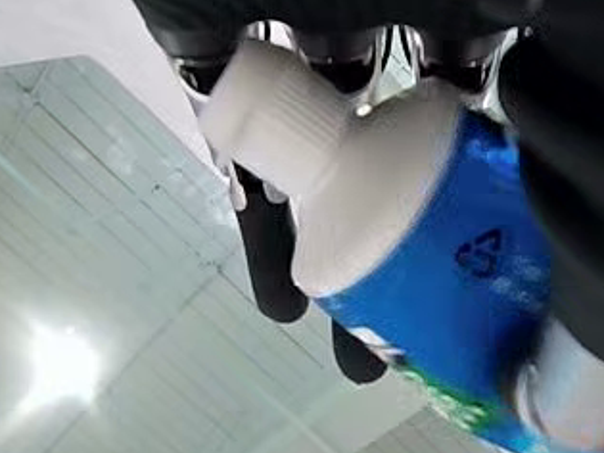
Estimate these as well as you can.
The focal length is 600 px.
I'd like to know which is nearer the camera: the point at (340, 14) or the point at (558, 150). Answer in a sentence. From the camera's viewpoint, the closer of the point at (340, 14) and the point at (558, 150) is the point at (558, 150).
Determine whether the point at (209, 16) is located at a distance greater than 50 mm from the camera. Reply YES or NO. YES.
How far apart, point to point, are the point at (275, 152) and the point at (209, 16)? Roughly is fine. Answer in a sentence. As the crow flies, the point at (275, 152) to the point at (209, 16) is 24 mm.
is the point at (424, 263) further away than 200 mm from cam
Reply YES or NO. NO.
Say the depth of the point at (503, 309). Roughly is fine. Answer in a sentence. The picture puts the point at (503, 309) at a depth of 98 mm.
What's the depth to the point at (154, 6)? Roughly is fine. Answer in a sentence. The distance between the lens and the point at (154, 6) is 96 mm.
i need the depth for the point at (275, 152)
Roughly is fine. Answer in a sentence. The depth of the point at (275, 152) is 107 mm.
